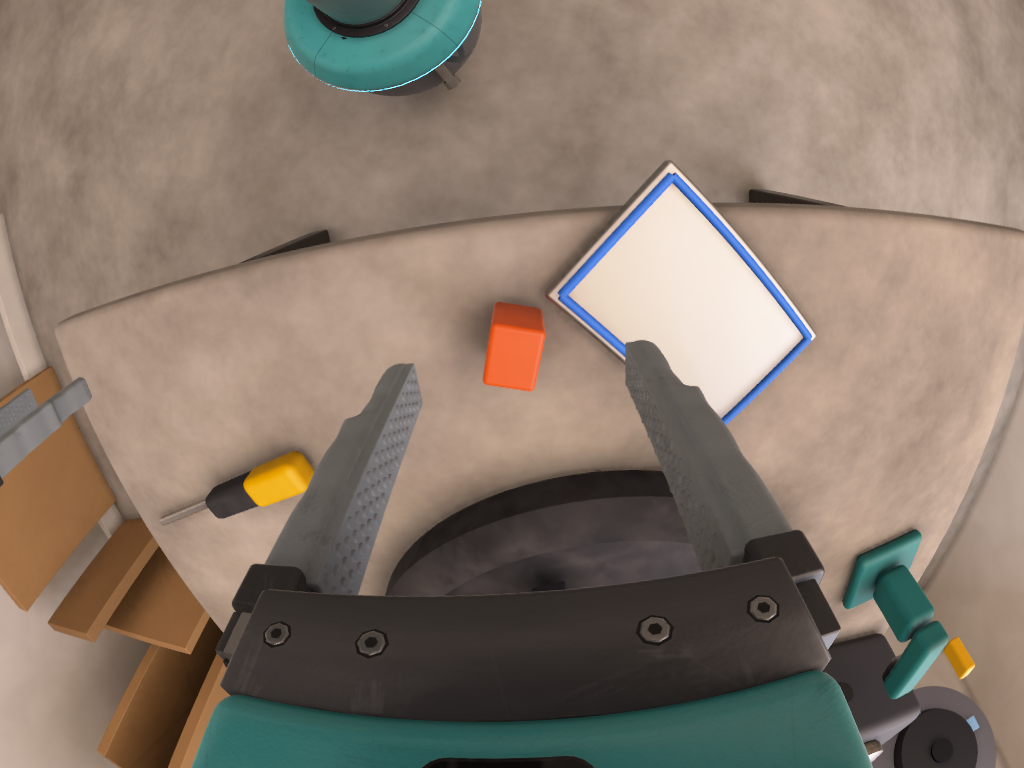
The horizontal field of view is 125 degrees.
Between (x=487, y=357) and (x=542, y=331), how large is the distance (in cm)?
4.4

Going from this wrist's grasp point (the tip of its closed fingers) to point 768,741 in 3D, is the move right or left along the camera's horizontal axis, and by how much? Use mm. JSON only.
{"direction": "right", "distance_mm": 24}

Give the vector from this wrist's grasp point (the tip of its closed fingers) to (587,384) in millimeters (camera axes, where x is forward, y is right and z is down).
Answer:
(248, 64, 4)

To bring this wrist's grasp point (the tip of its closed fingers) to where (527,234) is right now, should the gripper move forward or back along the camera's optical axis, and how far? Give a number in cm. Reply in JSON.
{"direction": "forward", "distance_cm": 18.9}

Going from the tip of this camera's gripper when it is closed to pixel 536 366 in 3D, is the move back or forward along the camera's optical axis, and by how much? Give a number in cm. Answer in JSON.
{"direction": "forward", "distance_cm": 17.5}

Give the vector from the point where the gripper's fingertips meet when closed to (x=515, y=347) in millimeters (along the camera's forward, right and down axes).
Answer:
(168, -1, -22)

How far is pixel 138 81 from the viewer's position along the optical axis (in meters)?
0.876

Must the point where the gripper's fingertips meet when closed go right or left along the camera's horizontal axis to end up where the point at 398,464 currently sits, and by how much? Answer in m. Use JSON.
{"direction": "left", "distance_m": 0.037}

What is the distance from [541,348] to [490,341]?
0.037 m

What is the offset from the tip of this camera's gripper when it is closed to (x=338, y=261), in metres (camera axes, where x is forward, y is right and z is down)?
(0.199, -0.149, -0.099)

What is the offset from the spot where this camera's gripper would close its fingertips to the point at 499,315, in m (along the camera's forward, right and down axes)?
(0.179, -0.013, -0.047)

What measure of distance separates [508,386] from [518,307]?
0.067 meters

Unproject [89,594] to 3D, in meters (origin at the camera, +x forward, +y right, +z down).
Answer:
(1.192, -1.681, 0.838)

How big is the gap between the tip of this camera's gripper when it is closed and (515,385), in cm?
18.2

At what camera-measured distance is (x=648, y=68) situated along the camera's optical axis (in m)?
0.924

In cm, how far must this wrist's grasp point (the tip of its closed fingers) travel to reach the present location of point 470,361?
24.3

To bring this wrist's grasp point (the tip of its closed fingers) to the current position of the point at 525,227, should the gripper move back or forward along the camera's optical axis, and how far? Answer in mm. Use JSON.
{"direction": "forward", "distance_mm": 188}

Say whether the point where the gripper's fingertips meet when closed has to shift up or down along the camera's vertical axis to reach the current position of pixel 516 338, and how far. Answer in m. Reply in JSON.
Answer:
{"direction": "up", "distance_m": 0.028}

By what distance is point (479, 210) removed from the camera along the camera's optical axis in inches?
43.27

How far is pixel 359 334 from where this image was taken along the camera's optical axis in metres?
0.397
